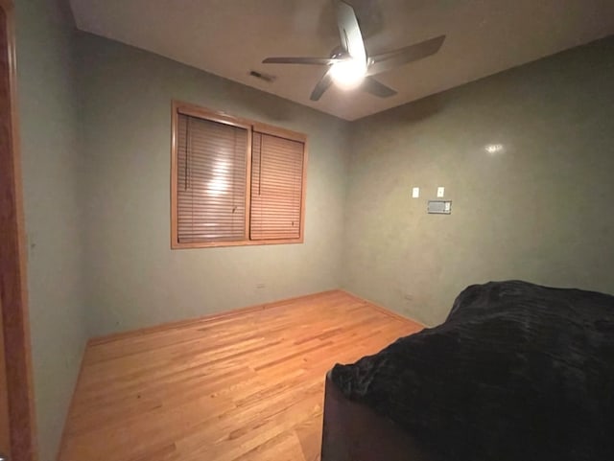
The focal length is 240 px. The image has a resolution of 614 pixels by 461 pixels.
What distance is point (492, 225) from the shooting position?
2.35m

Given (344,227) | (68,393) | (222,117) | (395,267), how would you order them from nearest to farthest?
(68,393) → (222,117) → (395,267) → (344,227)

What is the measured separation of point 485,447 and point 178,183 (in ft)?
9.09

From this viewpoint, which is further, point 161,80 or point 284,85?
point 284,85

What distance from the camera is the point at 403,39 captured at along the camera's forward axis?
74.3 inches

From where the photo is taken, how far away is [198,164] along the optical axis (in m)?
2.57

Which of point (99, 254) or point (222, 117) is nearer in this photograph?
point (99, 254)

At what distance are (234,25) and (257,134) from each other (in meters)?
1.16

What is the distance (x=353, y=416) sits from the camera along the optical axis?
0.94 m

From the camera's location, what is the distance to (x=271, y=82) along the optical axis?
2.65 metres

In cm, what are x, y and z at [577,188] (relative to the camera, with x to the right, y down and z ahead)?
(213, -33, 190)

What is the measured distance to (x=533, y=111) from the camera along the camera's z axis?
2080 mm

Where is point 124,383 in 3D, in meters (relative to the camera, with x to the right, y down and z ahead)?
(-1.29, 1.09, 1.71)

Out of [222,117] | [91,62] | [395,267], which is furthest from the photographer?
[395,267]

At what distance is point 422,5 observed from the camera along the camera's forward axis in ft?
5.16

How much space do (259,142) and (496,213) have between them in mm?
2644

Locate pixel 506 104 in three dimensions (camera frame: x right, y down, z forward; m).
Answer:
(1.84, -1.16, 2.23)

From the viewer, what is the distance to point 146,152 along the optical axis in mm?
2281

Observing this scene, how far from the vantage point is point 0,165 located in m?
0.78

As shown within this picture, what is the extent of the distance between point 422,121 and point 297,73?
1.55 m

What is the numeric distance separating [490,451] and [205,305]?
2652mm

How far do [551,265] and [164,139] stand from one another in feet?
12.0

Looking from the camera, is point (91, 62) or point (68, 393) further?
point (91, 62)
